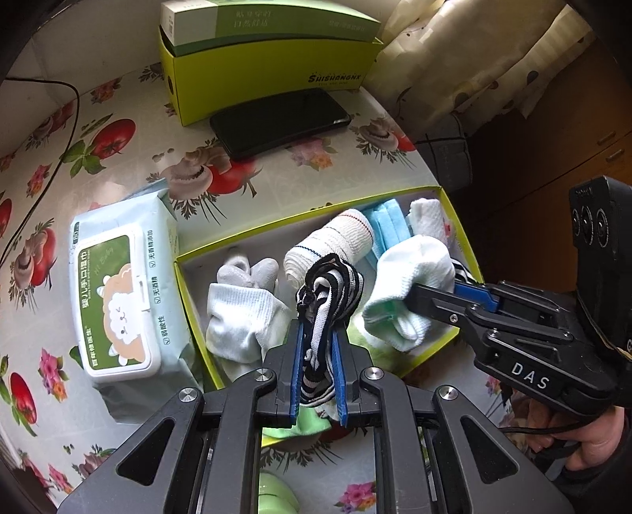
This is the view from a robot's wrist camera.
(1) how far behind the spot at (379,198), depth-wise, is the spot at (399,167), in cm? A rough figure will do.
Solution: 7
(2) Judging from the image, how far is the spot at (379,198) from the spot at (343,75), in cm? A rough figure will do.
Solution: 21
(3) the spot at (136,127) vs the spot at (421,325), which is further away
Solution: spot at (136,127)
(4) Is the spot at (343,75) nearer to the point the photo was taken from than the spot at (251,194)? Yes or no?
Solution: no
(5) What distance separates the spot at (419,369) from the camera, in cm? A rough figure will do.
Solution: 22
